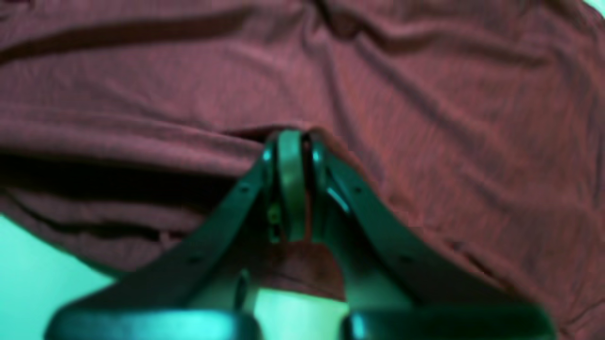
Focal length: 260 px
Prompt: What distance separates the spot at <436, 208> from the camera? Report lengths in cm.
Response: 14.9 centimeters

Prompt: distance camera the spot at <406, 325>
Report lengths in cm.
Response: 3.5 centimeters

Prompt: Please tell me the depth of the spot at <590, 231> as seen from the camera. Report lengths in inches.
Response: 5.5 inches

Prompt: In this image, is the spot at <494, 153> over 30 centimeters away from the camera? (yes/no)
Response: No

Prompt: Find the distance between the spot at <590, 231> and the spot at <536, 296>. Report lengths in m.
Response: 0.051 meters

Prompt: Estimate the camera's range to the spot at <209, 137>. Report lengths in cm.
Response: 14.9 centimeters

